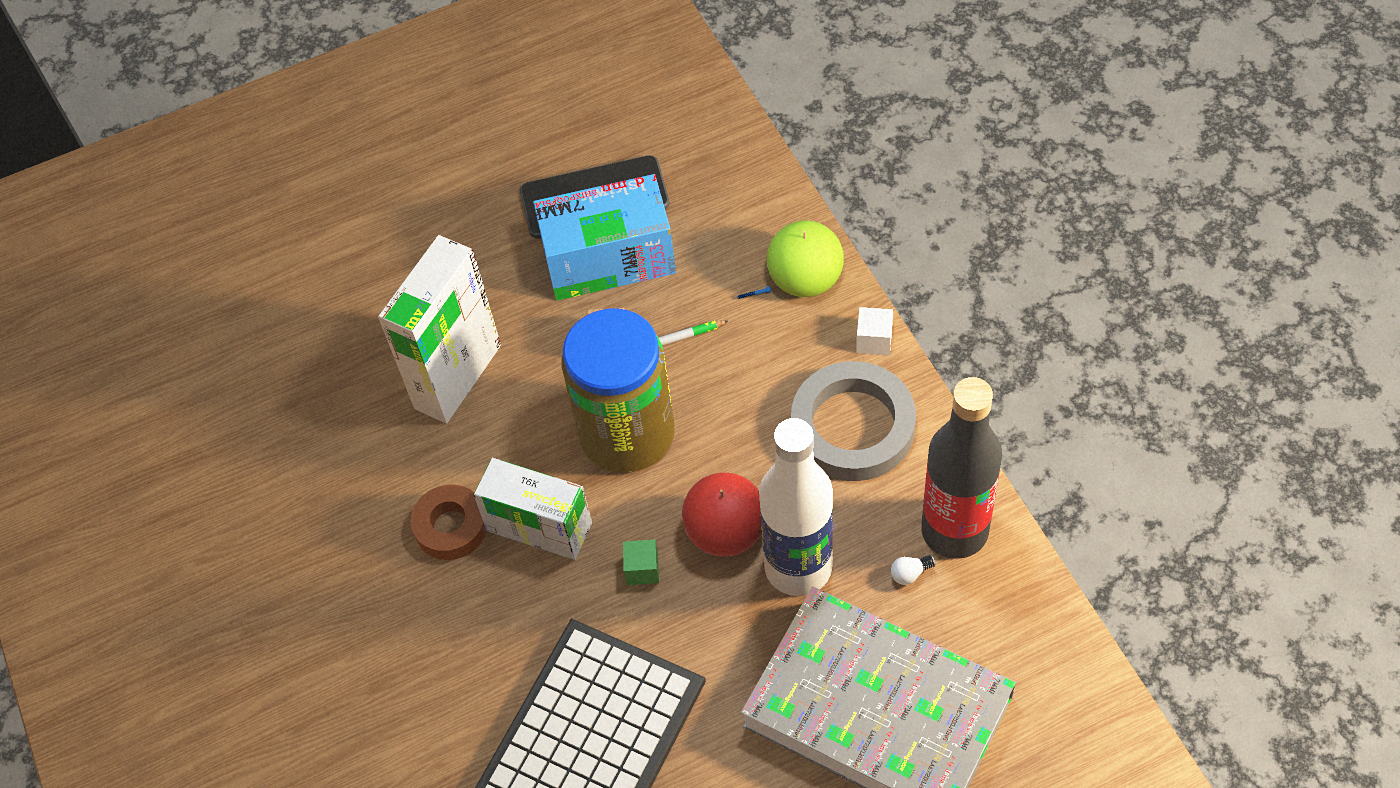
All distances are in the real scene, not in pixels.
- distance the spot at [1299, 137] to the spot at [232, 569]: 1.87 m
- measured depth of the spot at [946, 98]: 2.83 m
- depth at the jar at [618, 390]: 1.49 m
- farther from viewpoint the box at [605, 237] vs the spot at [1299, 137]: the spot at [1299, 137]
